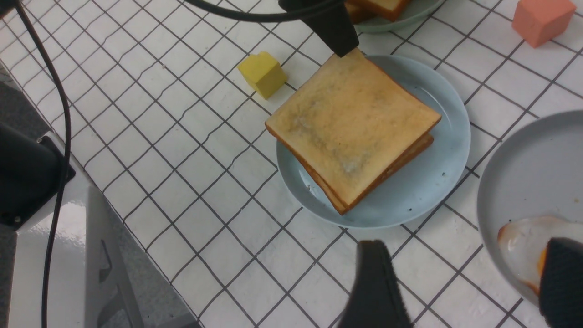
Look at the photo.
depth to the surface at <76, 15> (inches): 25.7
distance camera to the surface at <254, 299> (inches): 15.6
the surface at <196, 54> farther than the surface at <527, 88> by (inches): 5.5
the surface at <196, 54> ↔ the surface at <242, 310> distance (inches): 13.2
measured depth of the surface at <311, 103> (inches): 15.9
